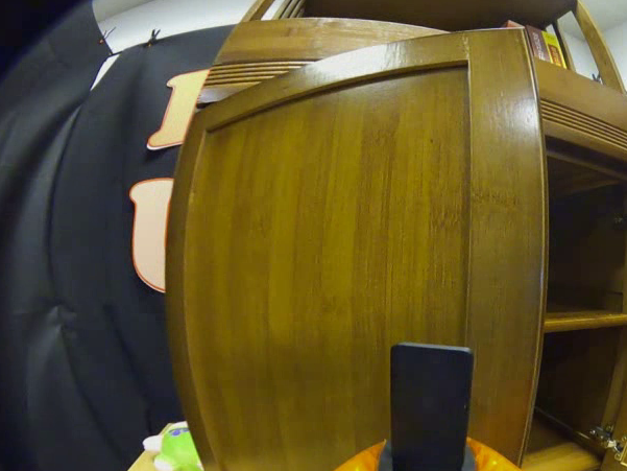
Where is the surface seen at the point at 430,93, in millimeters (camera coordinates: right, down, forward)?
(60, -98, 173)

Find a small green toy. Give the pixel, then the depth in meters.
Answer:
(177, 450), 0.457 meters

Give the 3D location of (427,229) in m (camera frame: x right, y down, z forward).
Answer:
(0.057, -0.004, 0.163)

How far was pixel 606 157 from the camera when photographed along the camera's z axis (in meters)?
0.289

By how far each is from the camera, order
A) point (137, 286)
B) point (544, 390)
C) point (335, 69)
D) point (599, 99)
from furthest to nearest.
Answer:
1. point (137, 286)
2. point (544, 390)
3. point (599, 99)
4. point (335, 69)

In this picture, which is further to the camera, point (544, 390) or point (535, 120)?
point (544, 390)

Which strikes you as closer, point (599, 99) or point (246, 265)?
point (246, 265)

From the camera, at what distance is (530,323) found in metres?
0.119

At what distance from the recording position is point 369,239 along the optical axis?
0.176 metres

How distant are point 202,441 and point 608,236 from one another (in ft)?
1.949

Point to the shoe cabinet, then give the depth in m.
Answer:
(579,131), 0.289 m

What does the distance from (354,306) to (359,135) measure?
0.366ft

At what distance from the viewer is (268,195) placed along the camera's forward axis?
21.7 centimetres

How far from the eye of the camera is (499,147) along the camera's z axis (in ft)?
0.461

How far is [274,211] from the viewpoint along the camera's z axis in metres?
0.212

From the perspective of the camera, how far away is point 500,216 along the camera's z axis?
138mm

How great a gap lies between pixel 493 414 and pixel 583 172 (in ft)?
1.274

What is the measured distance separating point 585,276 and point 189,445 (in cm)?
76.9

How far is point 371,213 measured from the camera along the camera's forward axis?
0.178 meters
